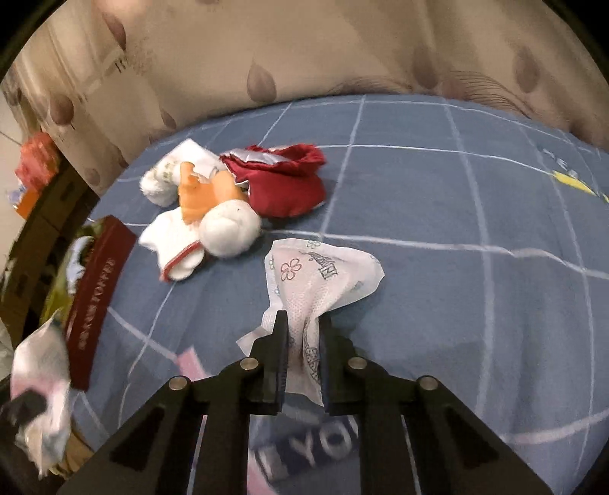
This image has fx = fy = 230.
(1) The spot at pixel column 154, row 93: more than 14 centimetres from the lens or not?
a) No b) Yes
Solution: b
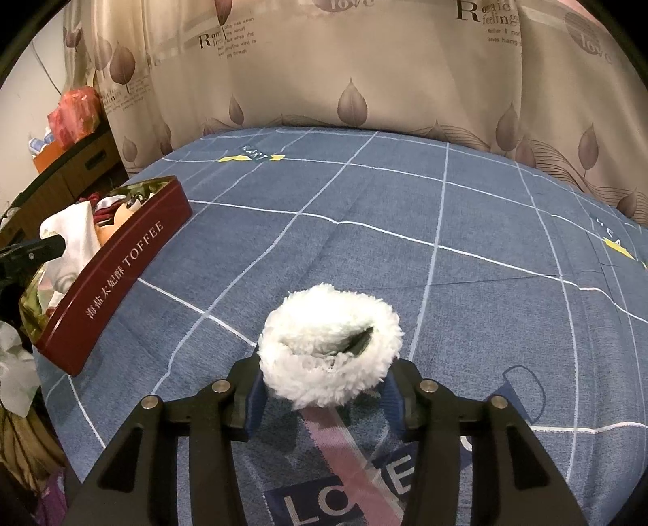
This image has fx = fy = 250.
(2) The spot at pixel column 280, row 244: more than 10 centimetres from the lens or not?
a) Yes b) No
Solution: a
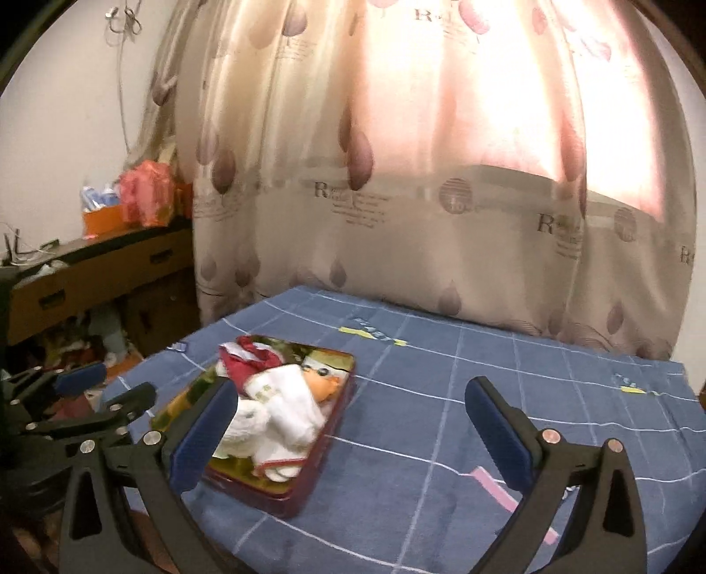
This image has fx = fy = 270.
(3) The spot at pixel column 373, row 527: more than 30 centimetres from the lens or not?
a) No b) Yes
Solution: a
